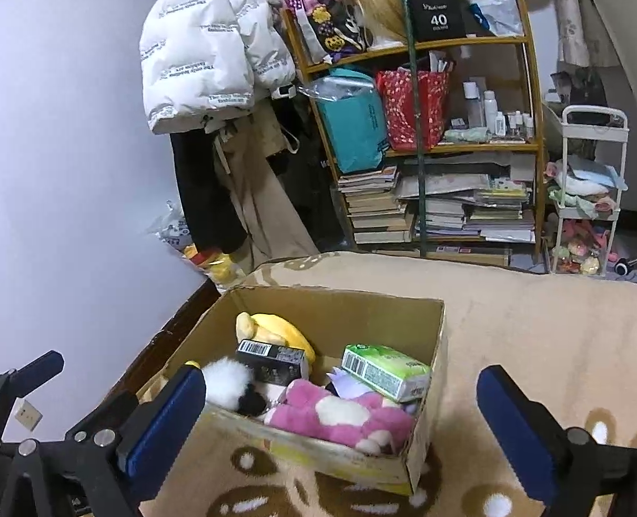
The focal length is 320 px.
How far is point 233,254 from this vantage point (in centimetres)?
114.1

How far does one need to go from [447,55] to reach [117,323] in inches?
55.60

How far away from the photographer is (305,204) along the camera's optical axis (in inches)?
46.29

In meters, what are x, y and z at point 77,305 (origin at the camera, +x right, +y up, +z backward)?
(-0.838, -0.148, -0.884)

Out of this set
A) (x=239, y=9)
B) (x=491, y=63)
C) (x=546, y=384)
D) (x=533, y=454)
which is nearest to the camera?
(x=533, y=454)

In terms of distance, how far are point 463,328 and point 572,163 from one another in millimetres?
737

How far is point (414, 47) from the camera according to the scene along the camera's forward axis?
709 mm

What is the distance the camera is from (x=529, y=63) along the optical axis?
60.7 centimetres

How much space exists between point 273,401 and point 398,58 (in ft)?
3.06

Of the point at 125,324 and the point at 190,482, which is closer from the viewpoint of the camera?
the point at 190,482

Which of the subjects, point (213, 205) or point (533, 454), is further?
point (213, 205)

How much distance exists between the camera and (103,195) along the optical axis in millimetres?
939

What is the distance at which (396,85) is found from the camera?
816mm

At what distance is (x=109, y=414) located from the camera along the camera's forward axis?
13.2 cm

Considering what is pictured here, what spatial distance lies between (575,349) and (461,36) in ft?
2.70

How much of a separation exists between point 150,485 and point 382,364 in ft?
0.72

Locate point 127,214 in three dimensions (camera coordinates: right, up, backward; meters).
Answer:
(-0.693, 0.166, -1.019)

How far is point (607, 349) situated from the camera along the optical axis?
247mm

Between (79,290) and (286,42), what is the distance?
1.04m

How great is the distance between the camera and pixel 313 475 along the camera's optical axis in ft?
0.86

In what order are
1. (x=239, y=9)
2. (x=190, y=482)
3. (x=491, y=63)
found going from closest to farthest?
(x=190, y=482) < (x=239, y=9) < (x=491, y=63)

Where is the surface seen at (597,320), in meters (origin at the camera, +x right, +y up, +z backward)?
(0.340, -0.072, -0.283)

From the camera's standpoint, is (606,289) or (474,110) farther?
(474,110)
